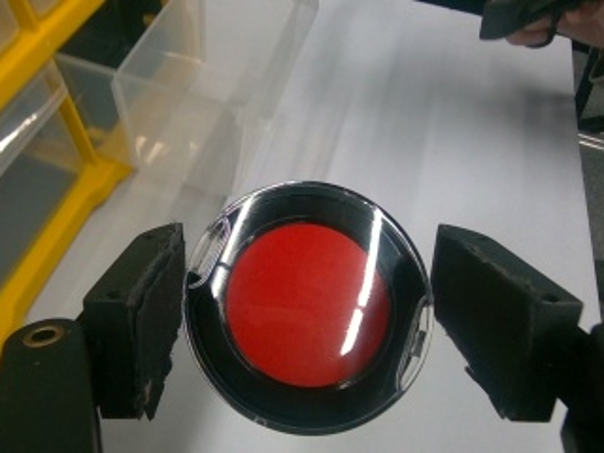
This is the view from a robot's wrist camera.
[request] What's the z-distance of the red disc near 308,304 from the camera (mm)?
[reply] 84
[request] Find the distance between point 57,65 and the red disc near 308,304. [mm]
[reply] 187
[request] Is it the case that point 193,131 lies farther from the camera than point 323,51? Reply YES or NO.
[reply] NO
